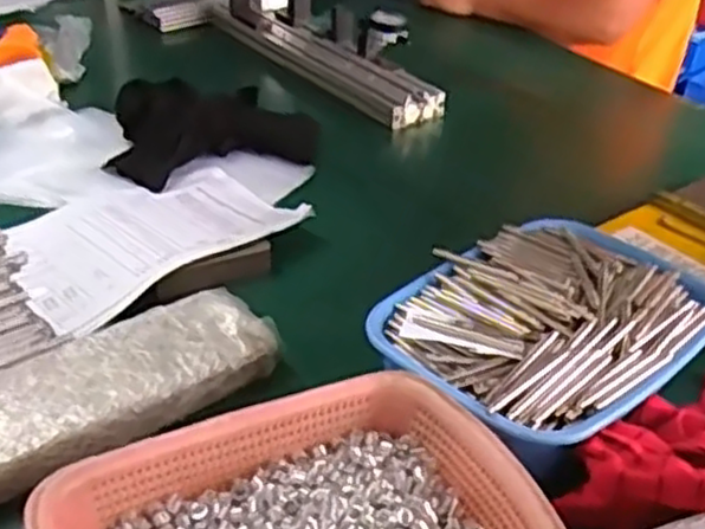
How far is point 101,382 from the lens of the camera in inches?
25.04

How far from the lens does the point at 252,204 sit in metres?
0.96

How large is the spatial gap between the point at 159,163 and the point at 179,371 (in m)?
0.38

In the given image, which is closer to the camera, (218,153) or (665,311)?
(665,311)

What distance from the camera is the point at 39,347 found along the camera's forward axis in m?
0.67

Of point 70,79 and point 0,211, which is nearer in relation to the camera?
point 0,211

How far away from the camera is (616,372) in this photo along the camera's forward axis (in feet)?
2.02

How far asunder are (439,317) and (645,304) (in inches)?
6.58

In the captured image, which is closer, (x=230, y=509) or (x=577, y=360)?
(x=230, y=509)

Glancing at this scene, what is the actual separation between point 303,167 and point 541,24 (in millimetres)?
596

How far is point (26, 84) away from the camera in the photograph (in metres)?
1.11

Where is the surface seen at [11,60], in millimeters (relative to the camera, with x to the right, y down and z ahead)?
(-435, -253, 1129)

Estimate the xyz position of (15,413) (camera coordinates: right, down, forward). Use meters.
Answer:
(-0.244, 0.109, 0.606)

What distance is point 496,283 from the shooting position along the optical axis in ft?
2.28

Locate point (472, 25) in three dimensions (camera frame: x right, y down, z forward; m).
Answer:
(0.204, -0.395, 1.485)

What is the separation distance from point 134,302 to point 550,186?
25.00 inches

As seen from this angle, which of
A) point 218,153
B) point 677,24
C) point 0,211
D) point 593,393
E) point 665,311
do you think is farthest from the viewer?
point 677,24

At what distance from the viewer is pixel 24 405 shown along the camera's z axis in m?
0.61

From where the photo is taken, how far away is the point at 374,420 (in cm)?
60.7

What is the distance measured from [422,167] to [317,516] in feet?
2.33

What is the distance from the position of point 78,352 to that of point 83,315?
96mm

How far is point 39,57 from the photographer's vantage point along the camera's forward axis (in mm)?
1126

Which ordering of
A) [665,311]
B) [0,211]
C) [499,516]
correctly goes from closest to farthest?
1. [499,516]
2. [665,311]
3. [0,211]
